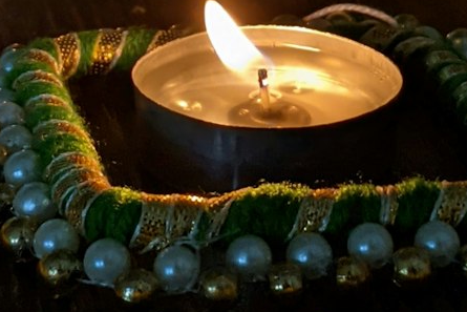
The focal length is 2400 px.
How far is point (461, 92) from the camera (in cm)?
36.0
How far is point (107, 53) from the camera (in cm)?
37.5
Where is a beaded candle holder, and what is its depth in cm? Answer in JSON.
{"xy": [268, 212], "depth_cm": 32.4}
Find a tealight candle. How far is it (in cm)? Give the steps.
Position in the image: (263, 95)
Edges: (138, 92), (393, 98)
Size in pixels = √((393 - 138)² + (98 - 92)²) = 255 px
Actual size ≈ 3.7 cm
Depth = focal length × actual size / size in pixels = 2400 × 3.7 / 255 = 34.8 cm
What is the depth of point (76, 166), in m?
0.34
